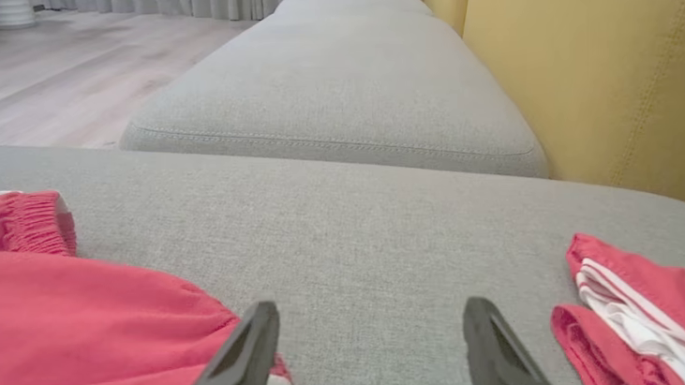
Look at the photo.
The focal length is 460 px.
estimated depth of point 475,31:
1.31 m
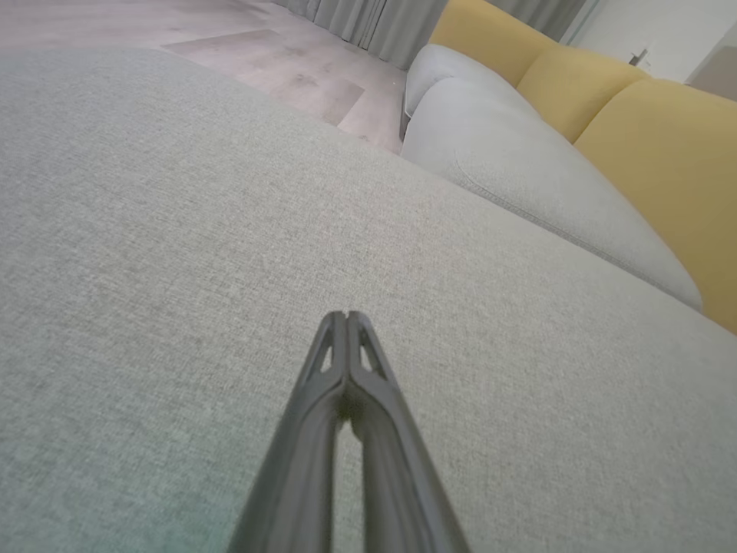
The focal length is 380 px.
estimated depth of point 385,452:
0.06 m
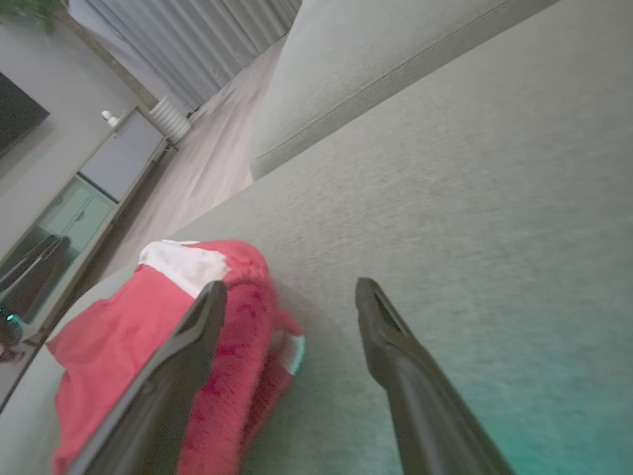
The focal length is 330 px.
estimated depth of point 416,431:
0.06 m
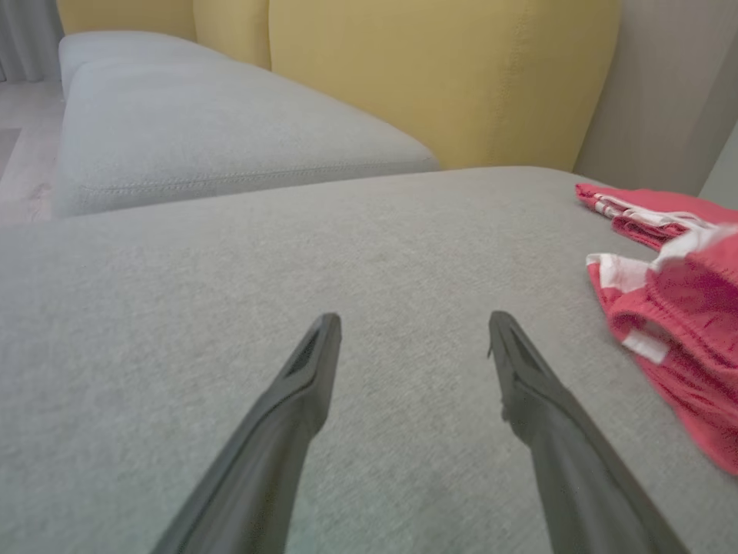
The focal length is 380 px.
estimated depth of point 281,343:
0.17 m
